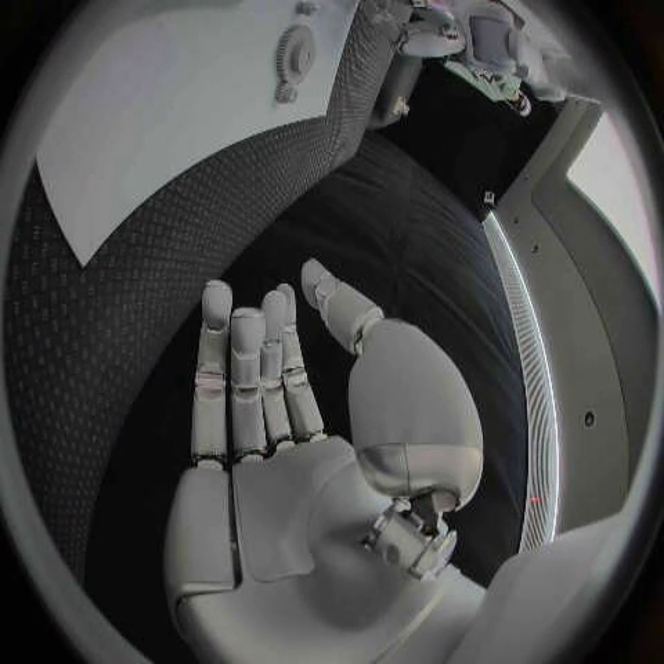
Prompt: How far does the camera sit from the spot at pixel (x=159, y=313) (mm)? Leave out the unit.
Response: 145

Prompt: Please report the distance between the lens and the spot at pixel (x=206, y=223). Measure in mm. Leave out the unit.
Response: 165

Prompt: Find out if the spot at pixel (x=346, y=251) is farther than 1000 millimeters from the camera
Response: no

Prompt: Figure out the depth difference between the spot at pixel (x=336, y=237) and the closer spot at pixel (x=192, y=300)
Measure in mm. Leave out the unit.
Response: 642

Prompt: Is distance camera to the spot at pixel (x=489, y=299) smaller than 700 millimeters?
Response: no

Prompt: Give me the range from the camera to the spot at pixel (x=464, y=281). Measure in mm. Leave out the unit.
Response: 1068

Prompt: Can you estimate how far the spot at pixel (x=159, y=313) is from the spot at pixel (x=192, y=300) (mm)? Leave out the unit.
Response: 54

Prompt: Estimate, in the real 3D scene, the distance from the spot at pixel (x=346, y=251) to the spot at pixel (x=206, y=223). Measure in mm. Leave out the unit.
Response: 722

